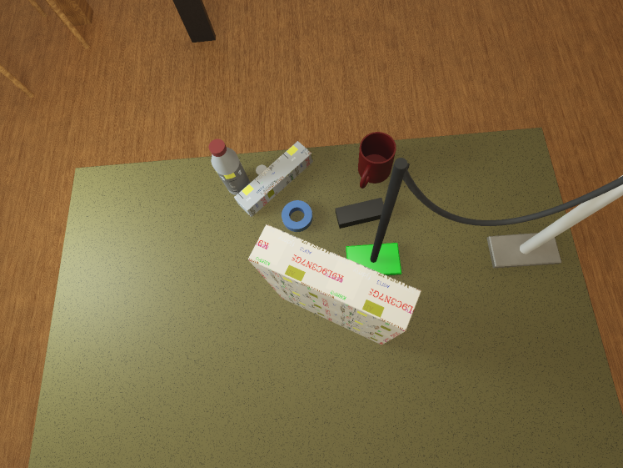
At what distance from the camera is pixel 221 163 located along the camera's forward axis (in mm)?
750

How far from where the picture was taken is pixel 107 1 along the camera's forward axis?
218.7 cm

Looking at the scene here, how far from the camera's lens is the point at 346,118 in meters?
1.84

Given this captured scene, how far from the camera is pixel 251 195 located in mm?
825

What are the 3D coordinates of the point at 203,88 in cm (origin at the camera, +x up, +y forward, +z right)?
(71.7, 195.2, -53.1)

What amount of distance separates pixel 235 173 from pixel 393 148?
12.49 inches

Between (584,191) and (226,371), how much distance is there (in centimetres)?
161.2

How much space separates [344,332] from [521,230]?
0.41 m

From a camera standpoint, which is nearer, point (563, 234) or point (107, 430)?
point (107, 430)

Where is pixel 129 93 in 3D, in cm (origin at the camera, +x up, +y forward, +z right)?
(70.3, 197.6, -90.9)

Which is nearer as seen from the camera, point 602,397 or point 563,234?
point 602,397

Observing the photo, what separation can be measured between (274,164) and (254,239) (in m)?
0.16

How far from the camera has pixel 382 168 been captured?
793 millimetres

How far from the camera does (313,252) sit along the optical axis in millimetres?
502

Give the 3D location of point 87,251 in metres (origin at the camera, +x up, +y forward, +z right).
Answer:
(-0.038, 0.855, -0.484)

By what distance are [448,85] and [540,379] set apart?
149.5cm

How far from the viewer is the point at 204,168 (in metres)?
0.90

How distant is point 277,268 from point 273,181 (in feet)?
1.21

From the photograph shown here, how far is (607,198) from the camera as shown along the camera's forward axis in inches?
20.62

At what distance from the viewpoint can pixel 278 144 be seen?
1820 millimetres
